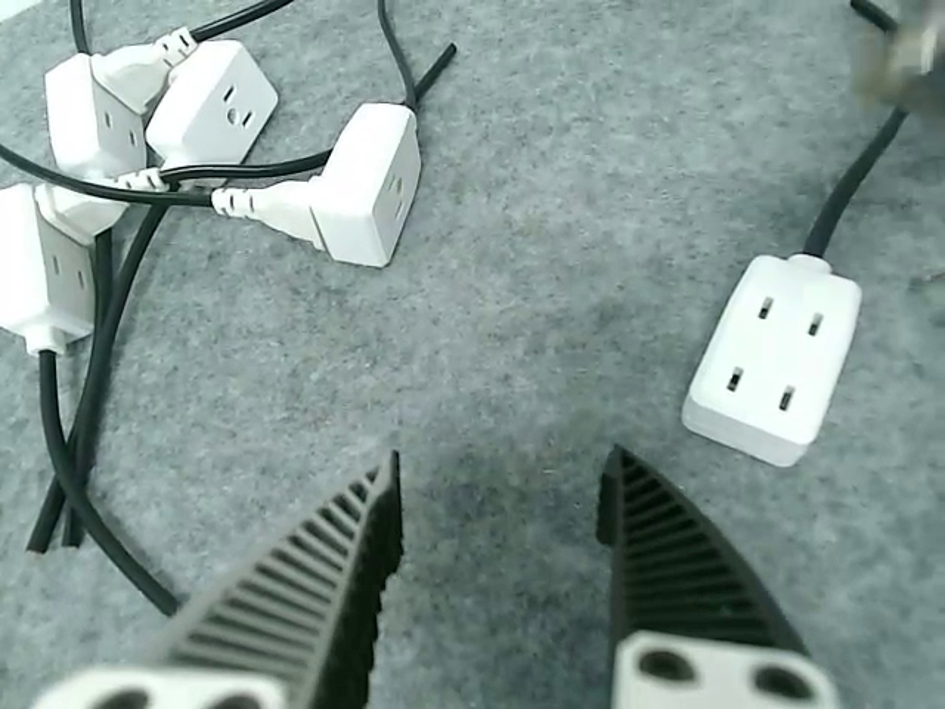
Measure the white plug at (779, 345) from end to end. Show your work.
True size ≈ 5.7 cm
Edge pixels: (737, 450), (816, 258)
Size in pixels = √((816 - 737)² + (450 - 258)²) = 208 px
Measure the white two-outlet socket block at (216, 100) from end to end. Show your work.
True size ≈ 5.2 cm
Edge pixels: (178, 165), (247, 50)
Size in pixels = √((247 - 178)² + (165 - 50)²) = 134 px
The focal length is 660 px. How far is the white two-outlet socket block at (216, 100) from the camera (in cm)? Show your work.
Distance from the camera = focal length × true size / size in pixels = 660 × 5.2 / 134 = 25.6 cm
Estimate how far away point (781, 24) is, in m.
0.24
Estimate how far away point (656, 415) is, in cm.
18.1
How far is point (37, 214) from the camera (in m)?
0.22
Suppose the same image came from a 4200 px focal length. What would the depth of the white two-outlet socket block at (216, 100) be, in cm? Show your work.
Distance from the camera = focal length × true size / size in pixels = 4200 × 5.2 / 134 = 163.0 cm
